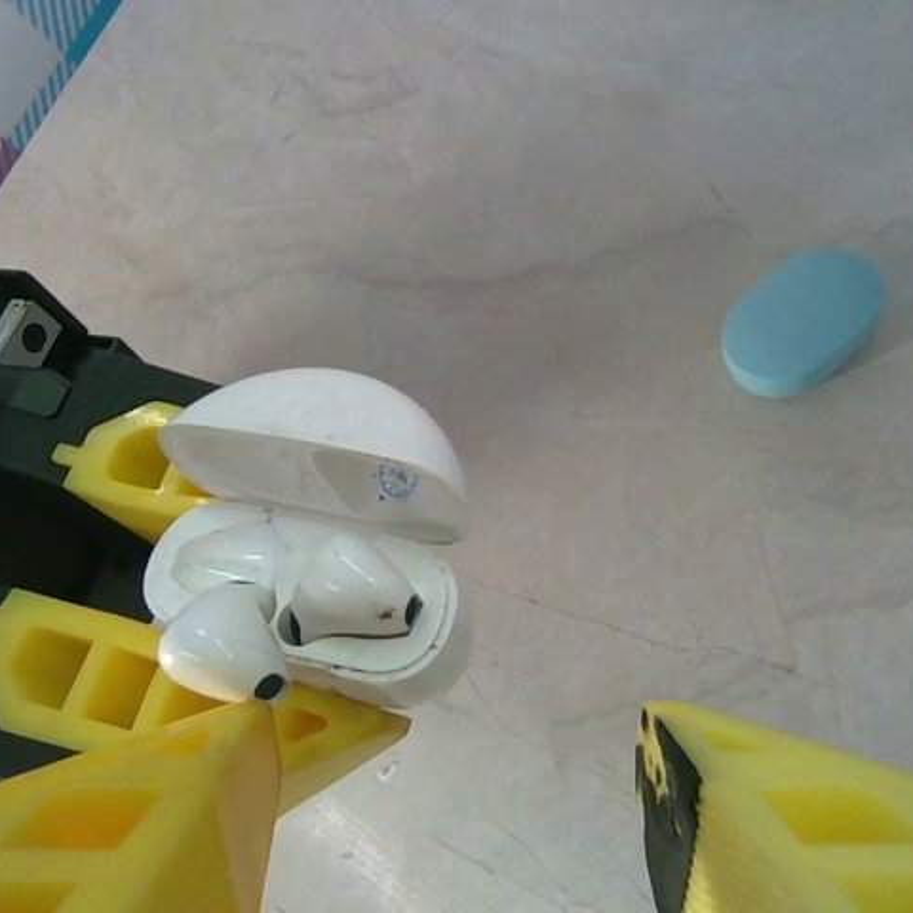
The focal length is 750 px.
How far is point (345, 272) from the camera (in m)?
0.399
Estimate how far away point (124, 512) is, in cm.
12.4
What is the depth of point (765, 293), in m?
0.278
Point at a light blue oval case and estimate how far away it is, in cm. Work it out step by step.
Position in the image: (803, 318)
Endpoints: (736, 381), (871, 261)
Size in pixels = √((871 - 736)² + (381 - 261)²) = 181 px
Actual size ≈ 6.2 cm
Distance = focal length × actual size / size in pixels = 750 × 6.2 / 181 = 25.7 cm
